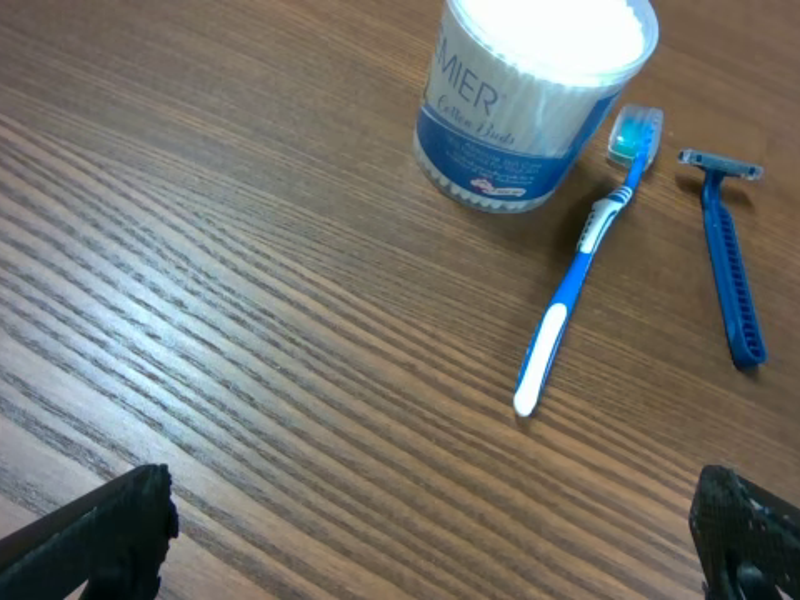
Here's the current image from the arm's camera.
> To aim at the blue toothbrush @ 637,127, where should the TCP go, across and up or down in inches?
4.2 inches right; 1.2 inches up.
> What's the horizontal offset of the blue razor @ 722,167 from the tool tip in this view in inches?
5.7 inches right.
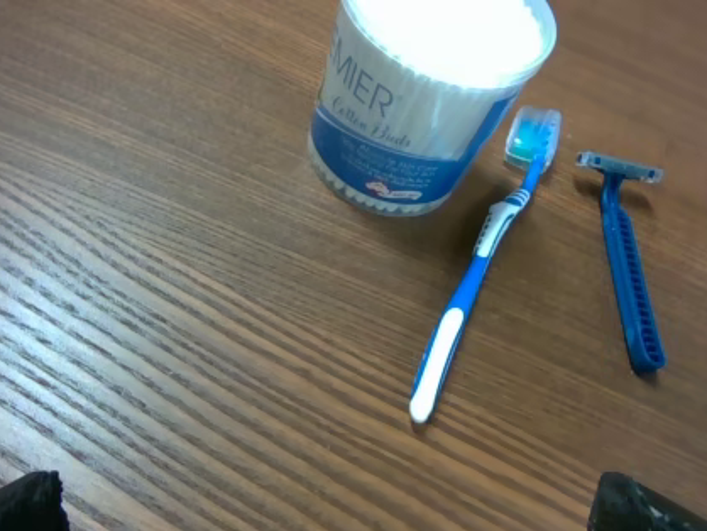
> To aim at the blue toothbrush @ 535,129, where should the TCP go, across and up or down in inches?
4.2 inches right; 1.2 inches up.
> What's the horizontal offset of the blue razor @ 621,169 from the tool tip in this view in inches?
5.7 inches right.
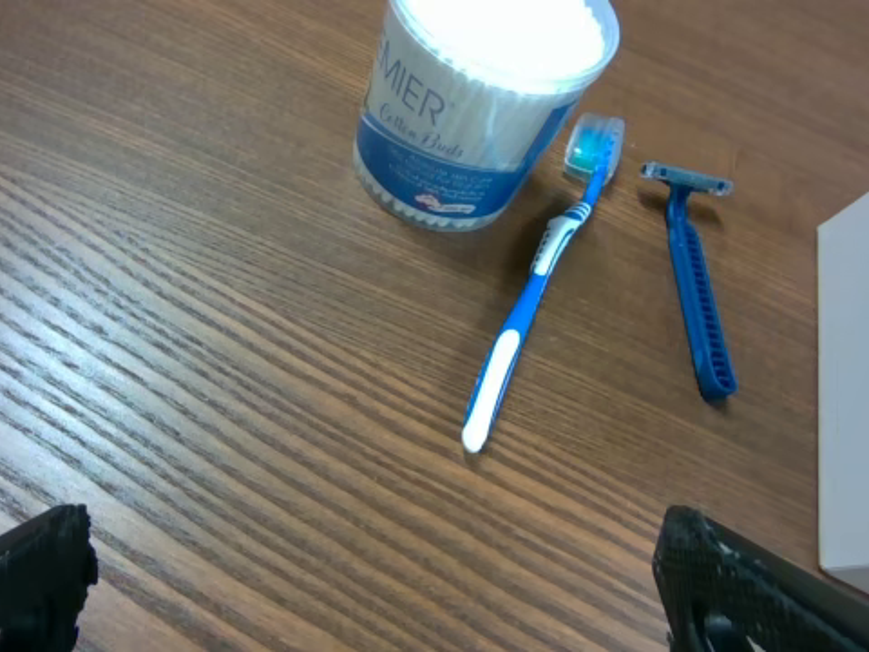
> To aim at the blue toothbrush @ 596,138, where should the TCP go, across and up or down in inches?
4.2 inches right; 1.2 inches up.
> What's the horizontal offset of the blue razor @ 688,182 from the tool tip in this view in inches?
5.7 inches right.
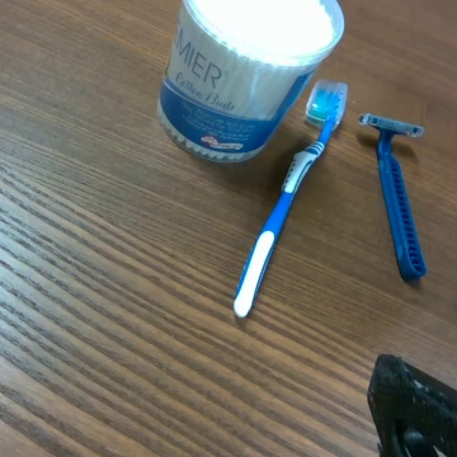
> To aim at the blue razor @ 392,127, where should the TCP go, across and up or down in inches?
5.7 inches right; 0.5 inches up.
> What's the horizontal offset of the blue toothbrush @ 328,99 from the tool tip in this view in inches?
4.1 inches right.
